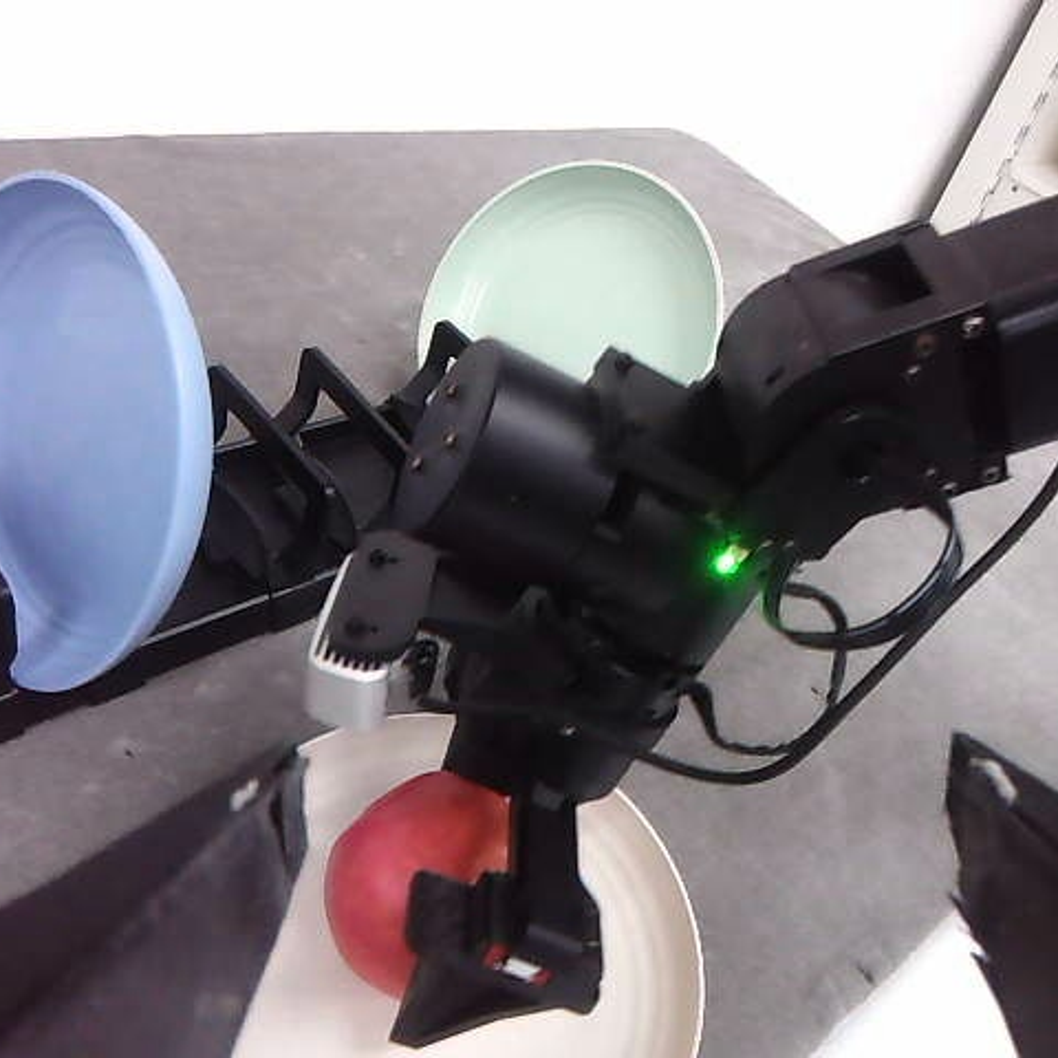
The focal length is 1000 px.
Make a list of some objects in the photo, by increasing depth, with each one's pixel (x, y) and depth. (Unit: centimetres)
red apple: [444, 823], 34.1 cm
white plate: [307, 1003], 36.8 cm
light green plate: [569, 263], 61.7 cm

